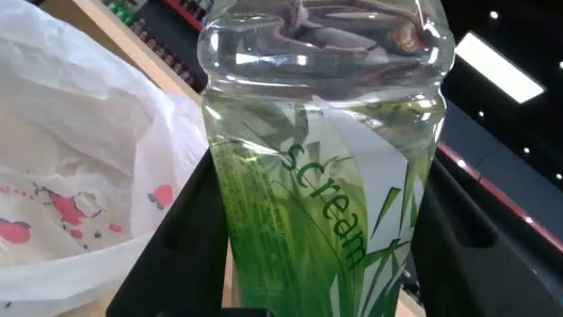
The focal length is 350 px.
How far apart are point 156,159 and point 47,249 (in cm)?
13.5

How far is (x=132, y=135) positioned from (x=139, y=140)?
19mm

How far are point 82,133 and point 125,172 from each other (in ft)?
0.239

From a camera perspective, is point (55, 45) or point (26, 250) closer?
point (26, 250)

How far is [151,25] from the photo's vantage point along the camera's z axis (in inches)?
83.10

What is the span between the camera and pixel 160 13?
2.115m

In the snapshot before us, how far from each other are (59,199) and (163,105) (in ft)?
0.580

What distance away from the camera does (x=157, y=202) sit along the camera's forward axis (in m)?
0.398

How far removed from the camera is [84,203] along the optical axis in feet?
1.456

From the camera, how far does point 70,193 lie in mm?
443

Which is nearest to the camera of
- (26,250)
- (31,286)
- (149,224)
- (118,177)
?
(31,286)

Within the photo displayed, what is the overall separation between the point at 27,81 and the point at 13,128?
0.060 meters

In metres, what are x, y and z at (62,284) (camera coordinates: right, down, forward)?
(-0.151, 0.087, 0.243)

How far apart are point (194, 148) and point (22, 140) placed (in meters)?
0.235

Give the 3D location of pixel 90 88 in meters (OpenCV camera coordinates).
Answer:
(-0.230, -0.085, 0.422)

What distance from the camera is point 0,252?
1.003ft

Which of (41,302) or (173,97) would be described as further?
(173,97)

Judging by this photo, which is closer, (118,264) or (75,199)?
(118,264)

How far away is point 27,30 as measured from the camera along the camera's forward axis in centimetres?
38.9

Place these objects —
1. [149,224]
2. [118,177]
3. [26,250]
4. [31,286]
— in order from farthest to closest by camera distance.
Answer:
[118,177] → [149,224] → [26,250] → [31,286]

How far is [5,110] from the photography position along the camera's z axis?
16.60 inches

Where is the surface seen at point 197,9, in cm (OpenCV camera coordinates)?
(-49.2, -88.1, 205.4)

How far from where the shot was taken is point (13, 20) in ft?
1.236
